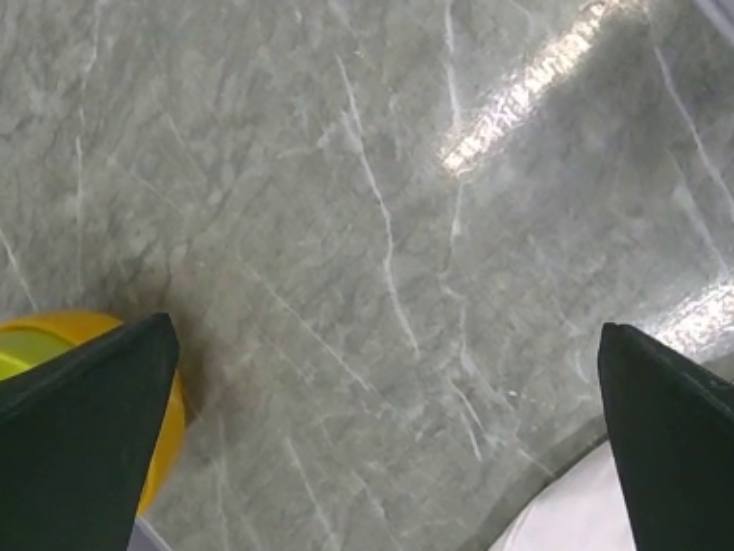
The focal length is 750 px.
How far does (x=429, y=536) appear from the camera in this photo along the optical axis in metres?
0.370

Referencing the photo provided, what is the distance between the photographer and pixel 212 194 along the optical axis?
1.159 feet

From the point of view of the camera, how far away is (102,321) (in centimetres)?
36.3

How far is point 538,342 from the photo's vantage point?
1.012 feet

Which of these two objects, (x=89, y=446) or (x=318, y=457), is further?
(x=318, y=457)

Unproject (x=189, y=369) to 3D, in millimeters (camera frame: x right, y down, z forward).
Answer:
(-92, 49, 400)

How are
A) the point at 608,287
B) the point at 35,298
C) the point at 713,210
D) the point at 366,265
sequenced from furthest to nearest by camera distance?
1. the point at 35,298
2. the point at 366,265
3. the point at 608,287
4. the point at 713,210

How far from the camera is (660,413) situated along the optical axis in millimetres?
110

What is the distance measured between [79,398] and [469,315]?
222 mm

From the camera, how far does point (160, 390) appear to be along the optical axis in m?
0.147

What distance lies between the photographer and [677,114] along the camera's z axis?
10.01 inches

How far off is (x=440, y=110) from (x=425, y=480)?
17.5 cm

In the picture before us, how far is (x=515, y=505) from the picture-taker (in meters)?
0.342

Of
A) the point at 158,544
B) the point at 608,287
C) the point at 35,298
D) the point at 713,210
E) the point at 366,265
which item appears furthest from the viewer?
the point at 158,544

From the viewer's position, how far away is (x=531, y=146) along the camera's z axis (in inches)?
11.05

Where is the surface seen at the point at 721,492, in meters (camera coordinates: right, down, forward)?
(0.042, 0.026, 0.088)

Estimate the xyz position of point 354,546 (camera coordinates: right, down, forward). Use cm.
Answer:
(-0.6, 13.9, 39.4)

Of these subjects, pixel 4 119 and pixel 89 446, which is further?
pixel 4 119

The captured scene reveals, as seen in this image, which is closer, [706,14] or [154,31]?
[706,14]

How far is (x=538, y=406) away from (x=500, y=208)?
8.8cm

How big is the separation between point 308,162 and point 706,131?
160 millimetres

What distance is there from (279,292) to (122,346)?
0.747 ft

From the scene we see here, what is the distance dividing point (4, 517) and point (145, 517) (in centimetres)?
39.2
